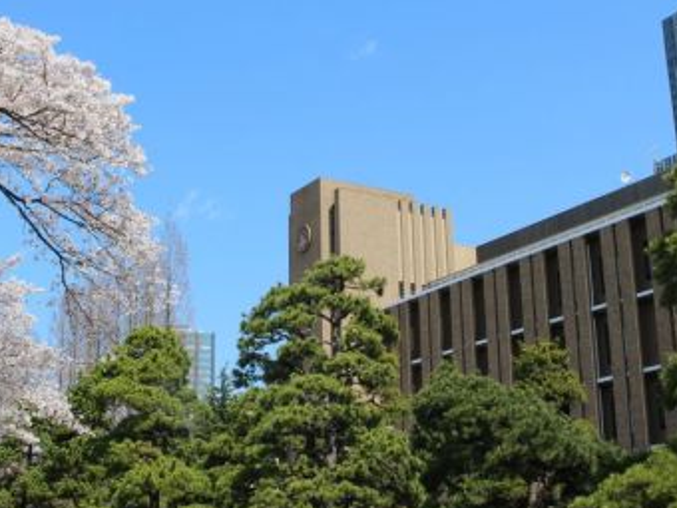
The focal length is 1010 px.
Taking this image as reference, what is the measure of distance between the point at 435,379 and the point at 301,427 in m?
3.80

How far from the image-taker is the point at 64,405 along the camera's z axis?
1347 cm

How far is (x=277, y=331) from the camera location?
28.8m

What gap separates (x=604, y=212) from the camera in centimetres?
5143

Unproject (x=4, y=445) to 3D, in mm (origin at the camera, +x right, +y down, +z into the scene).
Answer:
(-10696, 6132, 31611)

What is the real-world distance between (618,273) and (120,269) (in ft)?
105

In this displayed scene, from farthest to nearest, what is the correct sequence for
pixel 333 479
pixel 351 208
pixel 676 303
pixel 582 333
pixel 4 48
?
1. pixel 351 208
2. pixel 582 333
3. pixel 333 479
4. pixel 676 303
5. pixel 4 48

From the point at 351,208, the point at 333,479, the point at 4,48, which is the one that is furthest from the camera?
the point at 351,208

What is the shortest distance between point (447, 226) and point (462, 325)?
20288 millimetres

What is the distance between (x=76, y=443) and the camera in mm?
30907

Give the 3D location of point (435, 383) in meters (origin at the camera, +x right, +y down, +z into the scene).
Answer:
(2.51, 3.39, 26.59)

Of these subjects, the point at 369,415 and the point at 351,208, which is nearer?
the point at 369,415

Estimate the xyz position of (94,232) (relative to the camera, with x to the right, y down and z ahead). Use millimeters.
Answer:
(-3292, -296, 13477)

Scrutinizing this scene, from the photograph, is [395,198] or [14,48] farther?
[395,198]

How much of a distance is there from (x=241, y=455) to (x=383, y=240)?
3649cm

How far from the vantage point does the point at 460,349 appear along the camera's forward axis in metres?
50.3

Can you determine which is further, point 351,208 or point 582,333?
point 351,208

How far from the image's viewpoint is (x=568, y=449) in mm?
23659

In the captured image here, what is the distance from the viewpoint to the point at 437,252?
67.9 m

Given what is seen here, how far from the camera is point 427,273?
6657 centimetres

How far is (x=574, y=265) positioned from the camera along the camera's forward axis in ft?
146

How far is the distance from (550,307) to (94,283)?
34.4 m

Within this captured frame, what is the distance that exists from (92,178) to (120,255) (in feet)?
3.97
